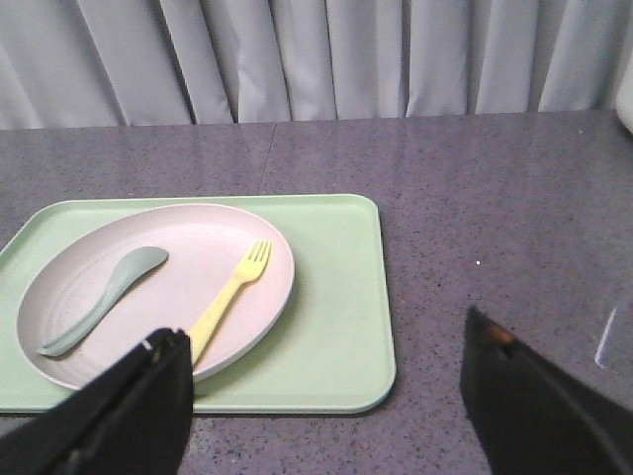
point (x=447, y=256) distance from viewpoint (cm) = 46.0
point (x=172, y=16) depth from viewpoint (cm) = 65.1
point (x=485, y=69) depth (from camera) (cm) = 67.7
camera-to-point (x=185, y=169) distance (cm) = 63.2
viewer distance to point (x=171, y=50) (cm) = 69.4
